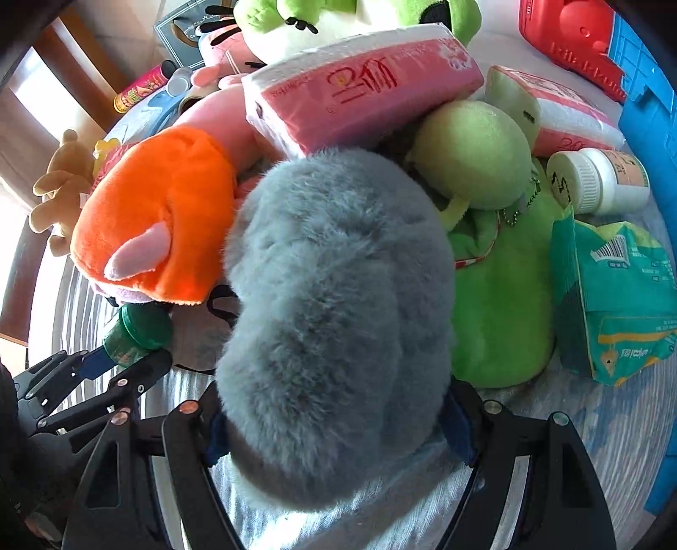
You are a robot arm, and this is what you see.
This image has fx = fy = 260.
1. Estimate the true distance between point (258, 394) and point (516, 368). Roughly is fine. Tell me briefly.
I'd say 118 mm.
2. How far away from the viewer does point (258, 394) sit? Roughly is fine. Tell me briefly.
Somewhere near 64 mm.
3. Who is nearer to the camera, point (463, 153) or point (165, 390)? Tell me briefly.
point (463, 153)
4. By how much does the camera's distance to point (499, 343) exceed its distance to point (362, 183)? Roughly is fine. Tell me briefly.
I'd say 30 mm.
5. Between point (137, 279) and point (362, 183), how far is it? Roughly is fine. Tell me briefly.
About 100 mm apart.
6. Depth to point (137, 279), please. Roughly is fine. Tell me briefly.
Its depth is about 88 mm.
7. Camera-to-point (516, 368) range? Roughly is fine. Tell me briefly.
103 mm from the camera.
